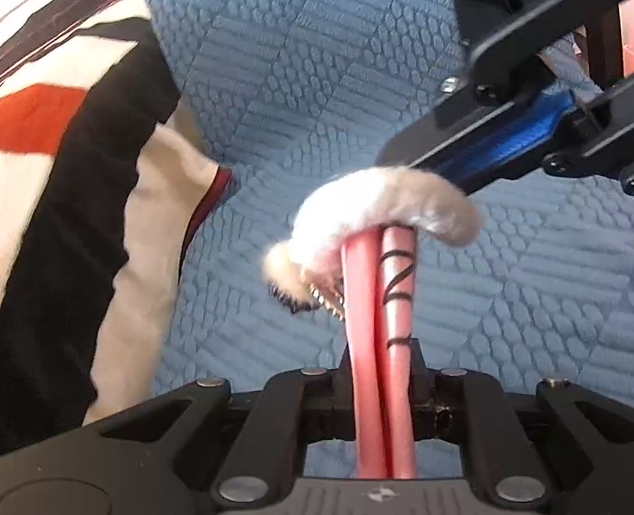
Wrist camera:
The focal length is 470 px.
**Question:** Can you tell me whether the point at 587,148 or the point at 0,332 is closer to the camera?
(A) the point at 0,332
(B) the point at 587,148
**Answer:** B

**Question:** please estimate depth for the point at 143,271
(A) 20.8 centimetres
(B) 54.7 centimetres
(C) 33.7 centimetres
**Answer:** C

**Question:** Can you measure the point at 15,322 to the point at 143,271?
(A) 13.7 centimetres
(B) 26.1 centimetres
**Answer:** A

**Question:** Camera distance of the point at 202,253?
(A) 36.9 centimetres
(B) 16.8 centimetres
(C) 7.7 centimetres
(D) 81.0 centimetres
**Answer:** A

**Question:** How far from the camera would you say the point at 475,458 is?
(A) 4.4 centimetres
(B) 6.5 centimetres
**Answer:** B

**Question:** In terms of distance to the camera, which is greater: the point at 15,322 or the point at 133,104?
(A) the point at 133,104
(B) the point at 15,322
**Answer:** A

